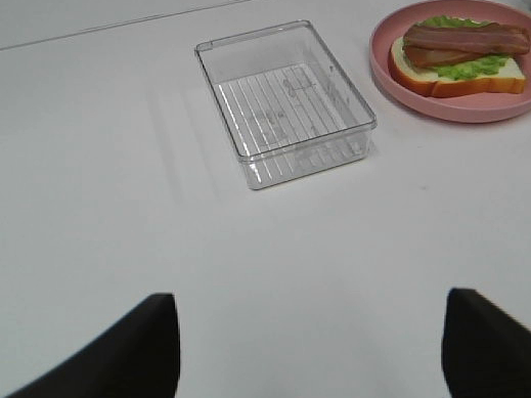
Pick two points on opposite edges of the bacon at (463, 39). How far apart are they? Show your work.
Actual size ≈ 13.9 cm
Edges: (404, 39), (529, 39)
Apparent size = 529 - 404 = 125 px
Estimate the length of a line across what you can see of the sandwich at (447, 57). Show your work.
Actual size ≈ 13.6 cm
Edges: (391, 52), (517, 64)
Apparent size = √((517 - 391)² + (64 - 52)²) = 127 px
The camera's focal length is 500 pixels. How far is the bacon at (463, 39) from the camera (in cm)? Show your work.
Depth = focal length × actual size / apparent size = 500 × 13.9 / 125 = 55.6 cm
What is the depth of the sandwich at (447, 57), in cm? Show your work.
Depth = focal length × actual size / apparent size = 500 × 13.6 / 127 = 53.5 cm
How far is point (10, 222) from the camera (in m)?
0.46
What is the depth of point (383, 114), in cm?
54.2
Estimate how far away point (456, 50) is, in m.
0.55
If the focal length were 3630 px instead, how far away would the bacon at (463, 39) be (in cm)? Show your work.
Depth = focal length × actual size / apparent size = 3630 × 13.9 / 125 = 403.7 cm
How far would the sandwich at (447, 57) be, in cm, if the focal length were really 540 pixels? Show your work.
Depth = focal length × actual size / apparent size = 540 × 13.6 / 127 = 57.8 cm
